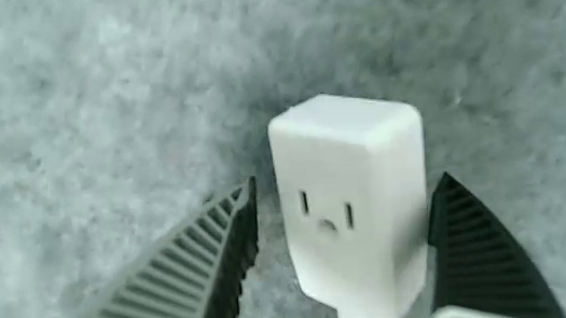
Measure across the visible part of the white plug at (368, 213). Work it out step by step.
Physical size ≈ 3.2 cm
Opposite edges: (284, 219), (426, 210)
Apparent size = sqrt((426 - 284)^2 + (219 - 210)^2) = 142 px
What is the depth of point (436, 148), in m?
0.13
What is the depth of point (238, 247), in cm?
10.4
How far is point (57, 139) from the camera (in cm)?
11.8
